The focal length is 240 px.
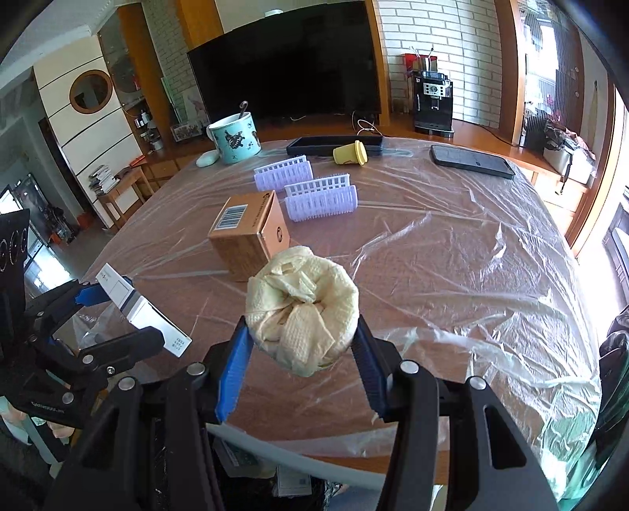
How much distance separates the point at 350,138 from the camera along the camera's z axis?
0.358 m

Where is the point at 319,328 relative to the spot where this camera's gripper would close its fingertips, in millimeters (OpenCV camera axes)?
(6, -10, -31)

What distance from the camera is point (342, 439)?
116 mm

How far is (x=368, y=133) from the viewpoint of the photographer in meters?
1.094

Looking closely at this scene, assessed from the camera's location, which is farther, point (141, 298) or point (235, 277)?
point (235, 277)

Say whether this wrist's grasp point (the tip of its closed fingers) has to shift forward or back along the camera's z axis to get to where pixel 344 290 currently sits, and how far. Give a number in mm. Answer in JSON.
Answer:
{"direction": "back", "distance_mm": 26}

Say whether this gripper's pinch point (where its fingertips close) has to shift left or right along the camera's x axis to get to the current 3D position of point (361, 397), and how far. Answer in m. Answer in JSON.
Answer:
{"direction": "right", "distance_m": 0.036}

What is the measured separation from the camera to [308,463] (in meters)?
0.096

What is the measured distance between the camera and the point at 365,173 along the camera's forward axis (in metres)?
0.299

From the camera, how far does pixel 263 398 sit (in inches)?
5.61

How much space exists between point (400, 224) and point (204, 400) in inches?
8.69

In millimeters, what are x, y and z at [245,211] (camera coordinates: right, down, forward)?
(-45, -42, 185)

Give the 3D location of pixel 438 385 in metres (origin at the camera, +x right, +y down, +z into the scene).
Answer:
(0.045, 0.040, 0.063)

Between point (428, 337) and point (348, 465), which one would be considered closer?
point (348, 465)

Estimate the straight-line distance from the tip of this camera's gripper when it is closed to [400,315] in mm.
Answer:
78

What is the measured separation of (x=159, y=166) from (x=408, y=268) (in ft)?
7.743

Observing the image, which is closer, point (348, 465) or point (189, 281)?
point (348, 465)

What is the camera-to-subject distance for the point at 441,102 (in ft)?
2.887

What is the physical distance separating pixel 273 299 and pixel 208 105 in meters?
1.839

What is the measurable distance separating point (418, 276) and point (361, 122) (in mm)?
1270

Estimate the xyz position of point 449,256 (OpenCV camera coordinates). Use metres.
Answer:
(0.130, -0.007, 0.186)

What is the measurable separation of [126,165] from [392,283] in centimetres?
291.6

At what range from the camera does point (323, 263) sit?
10.9 centimetres

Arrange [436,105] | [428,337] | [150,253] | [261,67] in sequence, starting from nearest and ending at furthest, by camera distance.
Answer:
[428,337], [150,253], [436,105], [261,67]

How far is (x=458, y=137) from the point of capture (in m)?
0.976

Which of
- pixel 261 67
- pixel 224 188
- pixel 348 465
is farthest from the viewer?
pixel 261 67

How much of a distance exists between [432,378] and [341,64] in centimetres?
146.2
